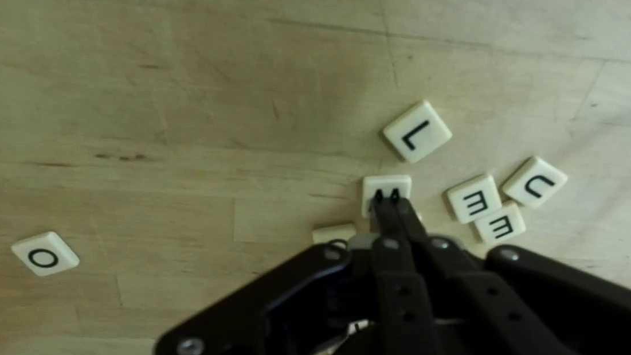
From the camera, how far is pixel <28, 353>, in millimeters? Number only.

214

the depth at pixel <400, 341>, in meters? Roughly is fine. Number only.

0.08

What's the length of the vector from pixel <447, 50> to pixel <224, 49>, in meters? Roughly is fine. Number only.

0.07

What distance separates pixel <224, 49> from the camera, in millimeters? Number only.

135

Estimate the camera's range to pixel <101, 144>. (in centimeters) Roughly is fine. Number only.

15

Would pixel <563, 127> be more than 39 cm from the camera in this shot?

no

